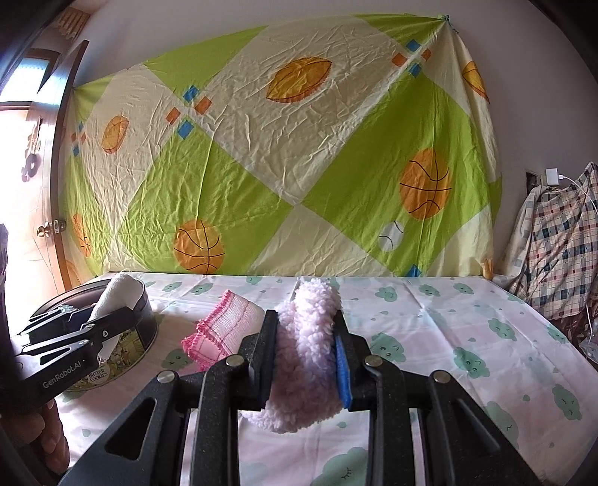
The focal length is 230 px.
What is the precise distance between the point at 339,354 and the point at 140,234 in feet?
2.137

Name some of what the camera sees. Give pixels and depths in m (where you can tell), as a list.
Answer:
- cloud-print bedsheet [449,337]: 0.267 m
- door [34,224]
- plaid bag [561,254]
- pink-edged cloth [224,329]: 0.233 m

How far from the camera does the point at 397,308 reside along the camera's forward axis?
0.365 meters

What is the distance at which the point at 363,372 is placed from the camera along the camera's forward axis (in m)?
0.073

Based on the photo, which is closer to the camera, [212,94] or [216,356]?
[216,356]

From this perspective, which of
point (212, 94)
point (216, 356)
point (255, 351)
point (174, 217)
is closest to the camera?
point (255, 351)

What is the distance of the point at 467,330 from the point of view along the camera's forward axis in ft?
0.890

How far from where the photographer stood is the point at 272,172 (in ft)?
1.507

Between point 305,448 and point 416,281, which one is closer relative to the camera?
point 305,448

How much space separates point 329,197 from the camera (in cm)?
47.8

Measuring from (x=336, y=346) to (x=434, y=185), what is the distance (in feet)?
1.611

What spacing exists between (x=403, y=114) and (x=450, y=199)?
222 mm

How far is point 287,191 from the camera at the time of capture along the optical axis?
0.470 meters

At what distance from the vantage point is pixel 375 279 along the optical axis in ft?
1.627

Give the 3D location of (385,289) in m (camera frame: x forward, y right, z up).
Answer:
(0.448, 0.173, -0.066)

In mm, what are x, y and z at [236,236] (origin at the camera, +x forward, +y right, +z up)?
(513, -149, 49)

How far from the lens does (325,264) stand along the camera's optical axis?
1.749ft

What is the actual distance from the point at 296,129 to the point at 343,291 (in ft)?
1.150
